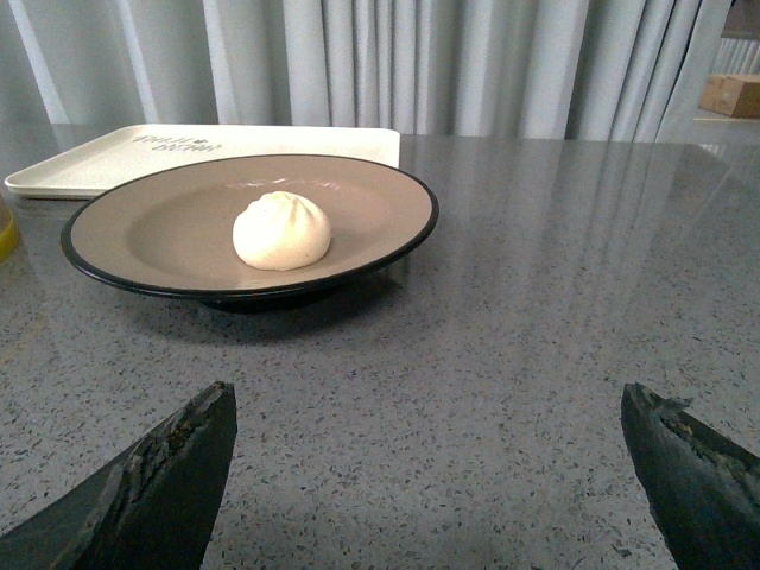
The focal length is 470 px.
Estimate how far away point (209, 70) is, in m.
0.69
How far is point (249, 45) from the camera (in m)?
0.66
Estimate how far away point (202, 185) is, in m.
0.36
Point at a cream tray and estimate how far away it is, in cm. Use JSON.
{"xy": [108, 156], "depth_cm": 56.7}
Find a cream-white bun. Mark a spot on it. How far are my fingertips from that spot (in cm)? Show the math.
Where the fingertips would meet: pixel (417, 396), depth: about 10.0 cm
Cream-white bun: pixel (282, 232), depth: about 27.1 cm
Ahead = object depth - fingertip depth = 27.1 - 10.0 = 17.1 cm
Right of the fingertips: about -6.4 cm
Down from the fingertips: about -5.6 cm
Straight-line distance = sqrt(ahead^2 + right^2 + down^2) = sqrt(17.1^2 + (-6.4)^2 + (-5.6)^2) = 19.1 cm
